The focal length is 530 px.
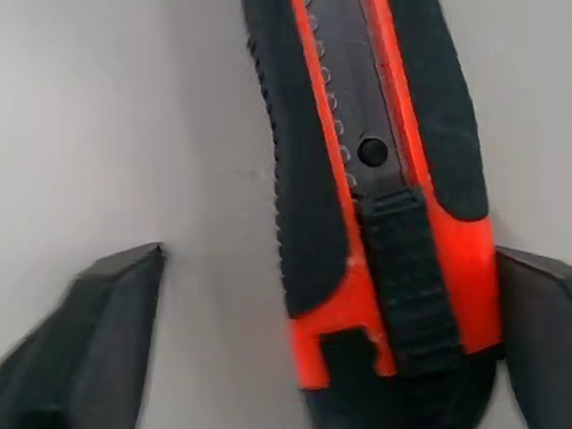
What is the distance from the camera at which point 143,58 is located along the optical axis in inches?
4.05

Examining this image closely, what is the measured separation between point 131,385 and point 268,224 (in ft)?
0.129

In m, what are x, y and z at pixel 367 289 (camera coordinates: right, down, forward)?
(0.014, 0.013, 0.089)

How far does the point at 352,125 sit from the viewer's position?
92 mm

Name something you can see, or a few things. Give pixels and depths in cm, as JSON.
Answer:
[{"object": "knife", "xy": [368, 180], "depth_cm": 9.2}]

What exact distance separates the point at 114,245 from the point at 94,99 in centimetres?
2.9

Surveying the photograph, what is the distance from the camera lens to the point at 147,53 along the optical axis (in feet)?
0.337

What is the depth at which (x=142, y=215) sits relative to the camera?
0.103 m

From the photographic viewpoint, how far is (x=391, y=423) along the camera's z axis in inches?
3.55

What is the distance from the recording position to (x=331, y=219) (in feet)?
0.294

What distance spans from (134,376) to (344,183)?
1.84 inches

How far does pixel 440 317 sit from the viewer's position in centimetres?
8.8

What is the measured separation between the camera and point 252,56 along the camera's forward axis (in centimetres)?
9.6

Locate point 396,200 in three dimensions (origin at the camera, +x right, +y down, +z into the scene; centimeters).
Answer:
(1.9, -0.2, 8.9)
